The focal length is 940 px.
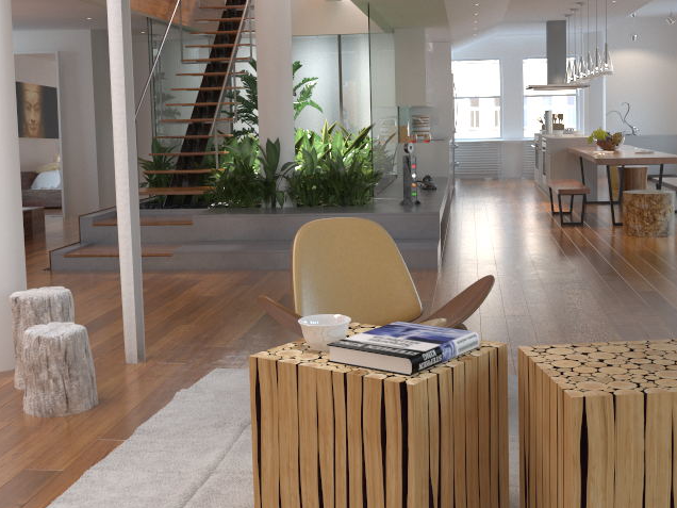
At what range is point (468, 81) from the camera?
1690 cm

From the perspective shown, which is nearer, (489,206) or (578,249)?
(578,249)

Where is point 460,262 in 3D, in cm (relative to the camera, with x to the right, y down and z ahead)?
(97, 7, 746)

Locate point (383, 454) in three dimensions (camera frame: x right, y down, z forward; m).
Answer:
(0.12, 0.50, 2.42)

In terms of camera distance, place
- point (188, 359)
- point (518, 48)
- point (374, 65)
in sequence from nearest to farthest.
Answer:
point (188, 359) → point (374, 65) → point (518, 48)

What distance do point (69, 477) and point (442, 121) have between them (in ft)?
38.6

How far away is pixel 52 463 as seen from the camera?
3.36 m

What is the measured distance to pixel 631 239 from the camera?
27.9 ft

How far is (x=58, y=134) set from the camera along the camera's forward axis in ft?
39.4

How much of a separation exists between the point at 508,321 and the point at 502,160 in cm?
1189

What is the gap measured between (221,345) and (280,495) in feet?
7.79

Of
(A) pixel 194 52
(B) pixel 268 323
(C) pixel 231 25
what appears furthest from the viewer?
(A) pixel 194 52

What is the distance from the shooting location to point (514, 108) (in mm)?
16708

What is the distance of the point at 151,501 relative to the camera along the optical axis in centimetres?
300

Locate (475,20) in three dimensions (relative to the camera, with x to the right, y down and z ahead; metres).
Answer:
(1.79, -3.05, 12.17)

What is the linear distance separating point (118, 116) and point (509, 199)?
347 inches

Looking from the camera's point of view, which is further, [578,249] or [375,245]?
[578,249]

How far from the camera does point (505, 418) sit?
107 inches

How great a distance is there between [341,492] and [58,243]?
7.45 metres

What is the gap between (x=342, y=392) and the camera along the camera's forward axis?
2.47 meters

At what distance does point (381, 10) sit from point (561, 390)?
26.1 feet

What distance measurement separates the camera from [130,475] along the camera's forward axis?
3.20 m

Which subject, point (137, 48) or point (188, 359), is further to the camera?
point (137, 48)
